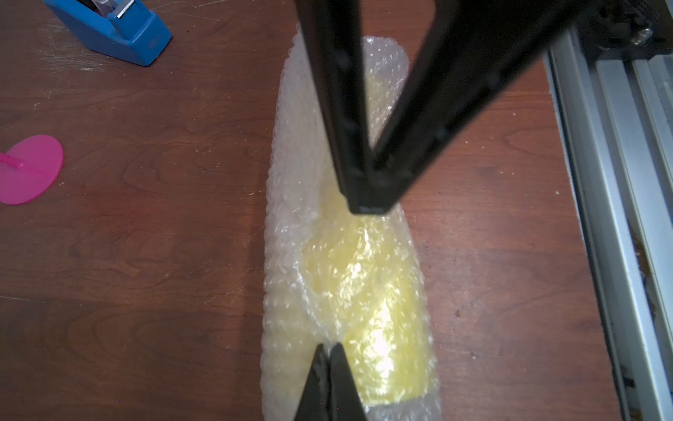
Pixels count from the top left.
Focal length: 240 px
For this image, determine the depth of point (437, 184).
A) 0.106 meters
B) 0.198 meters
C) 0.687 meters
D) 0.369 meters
B
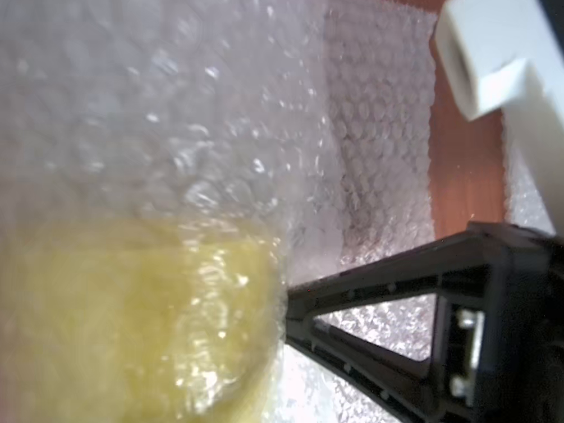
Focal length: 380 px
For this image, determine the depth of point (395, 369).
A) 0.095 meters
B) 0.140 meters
B
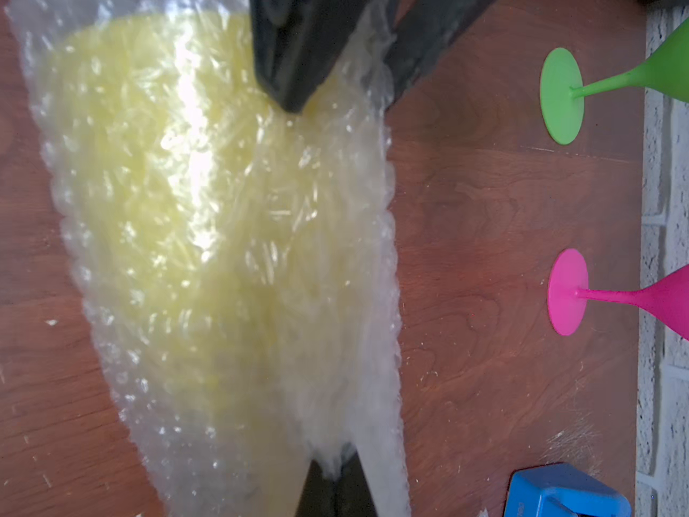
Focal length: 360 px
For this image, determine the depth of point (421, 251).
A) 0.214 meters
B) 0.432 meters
A
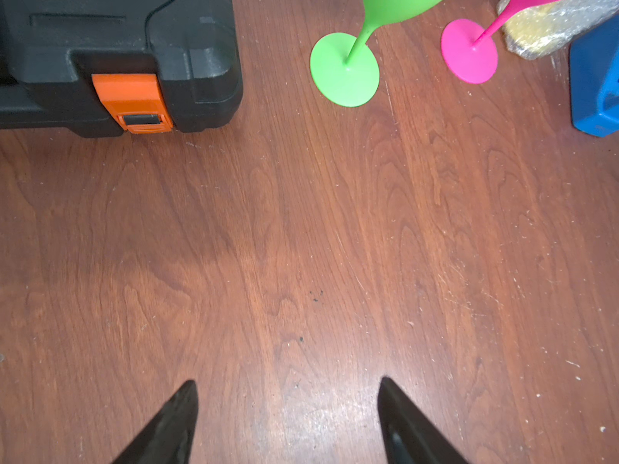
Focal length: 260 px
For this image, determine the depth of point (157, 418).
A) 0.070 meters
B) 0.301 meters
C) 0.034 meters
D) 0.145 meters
A
